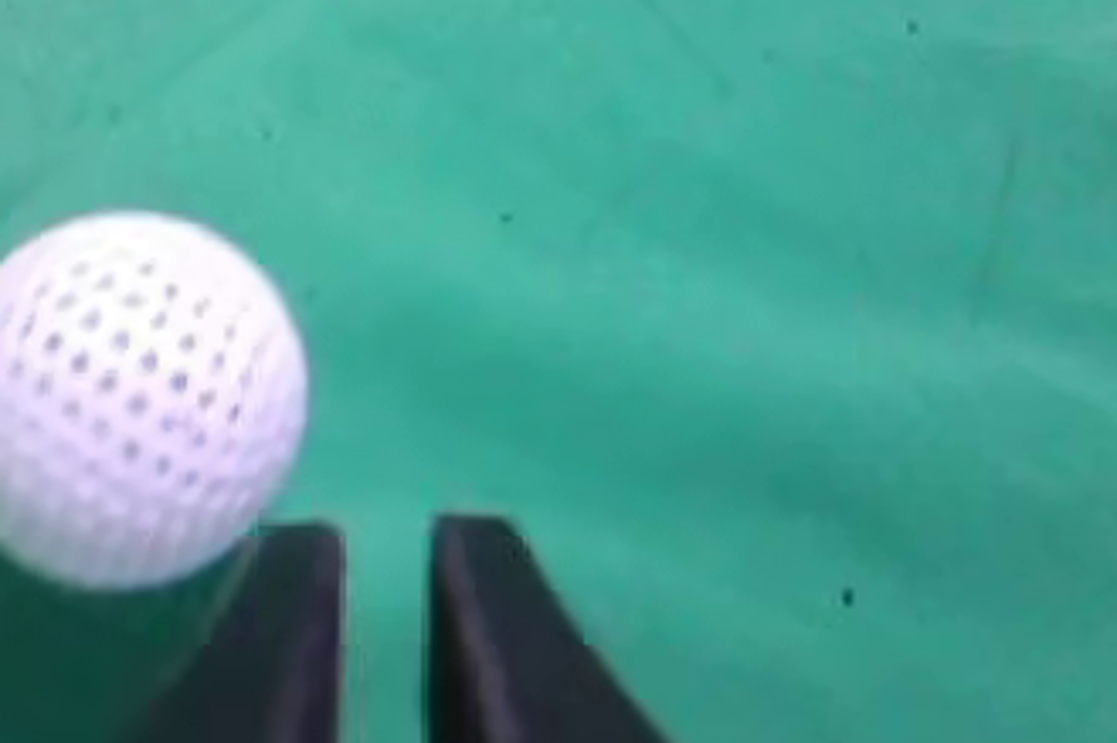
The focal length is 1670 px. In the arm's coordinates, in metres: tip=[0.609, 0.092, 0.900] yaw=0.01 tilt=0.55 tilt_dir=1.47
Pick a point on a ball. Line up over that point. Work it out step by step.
Ball: at (123, 398)
Where the gripper would land: (342, 589)
Error right in the picture ≈ -0.024 m
Error up in the picture ≈ 0.020 m
Picture right, in the arm's axes = (cos(yaw), sin(yaw)) = (cos(0.01), sin(0.01)) = (1.000, 0.010)
Picture up, in the arm's axes = (-sin(yaw), cos(yaw)) = (-0.010, 1.000)
Move = error right × picture right + error up × picture up = -0.024 × (1.000, 0.010) + 0.020 × (-0.010, 1.000) = (-0.024, 0.020) m
New position = tip + move = (0.609, 0.092) + (-0.024, 0.020) = (0.585, 0.112) m
Length of the move = √((-0.024)² + 0.020²) = 0.031 m
Lined up before the move (within 0.02 m)? 0.031 ≥ 0.02, so no
